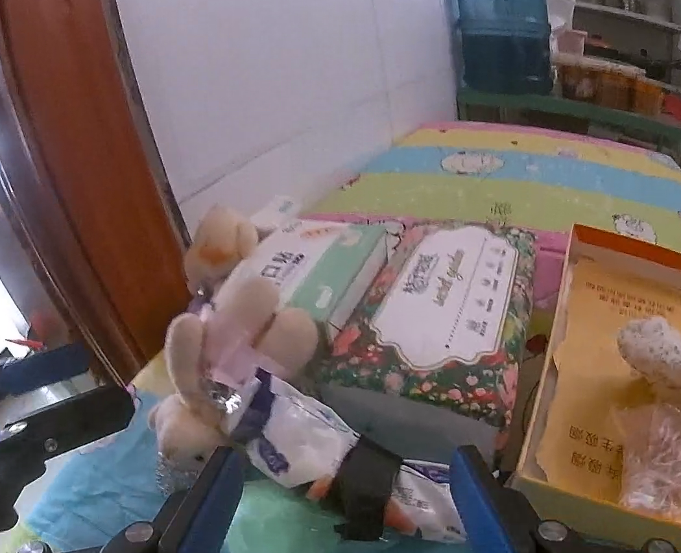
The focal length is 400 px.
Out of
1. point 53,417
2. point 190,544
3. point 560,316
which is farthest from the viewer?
point 560,316

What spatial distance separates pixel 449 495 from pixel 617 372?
14.3cm

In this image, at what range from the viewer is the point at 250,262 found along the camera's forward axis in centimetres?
22.0

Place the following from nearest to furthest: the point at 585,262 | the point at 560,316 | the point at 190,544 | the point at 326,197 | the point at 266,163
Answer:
1. the point at 190,544
2. the point at 560,316
3. the point at 585,262
4. the point at 266,163
5. the point at 326,197

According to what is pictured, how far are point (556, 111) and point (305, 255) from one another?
40.26 inches

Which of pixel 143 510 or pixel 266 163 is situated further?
pixel 266 163

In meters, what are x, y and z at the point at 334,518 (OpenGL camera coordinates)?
(-0.003, -0.090, -0.130)

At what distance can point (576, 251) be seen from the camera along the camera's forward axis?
0.284 metres

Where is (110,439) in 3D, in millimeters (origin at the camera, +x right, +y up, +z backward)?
(-153, -100, -215)

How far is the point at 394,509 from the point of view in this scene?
0.123 meters

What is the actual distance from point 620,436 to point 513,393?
0.083m

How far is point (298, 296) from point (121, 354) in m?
0.227

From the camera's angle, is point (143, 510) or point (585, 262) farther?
point (585, 262)

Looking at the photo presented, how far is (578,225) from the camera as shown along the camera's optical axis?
27.5cm

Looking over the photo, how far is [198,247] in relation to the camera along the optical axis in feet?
0.746

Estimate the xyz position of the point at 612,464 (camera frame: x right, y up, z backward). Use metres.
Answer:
(0.135, -0.086, -0.145)

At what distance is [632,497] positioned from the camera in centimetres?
11.4

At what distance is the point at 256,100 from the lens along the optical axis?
0.372 metres

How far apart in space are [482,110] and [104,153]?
1132 millimetres

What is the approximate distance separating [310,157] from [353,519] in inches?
16.43

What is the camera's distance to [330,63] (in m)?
0.473

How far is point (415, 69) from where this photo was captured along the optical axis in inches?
28.66
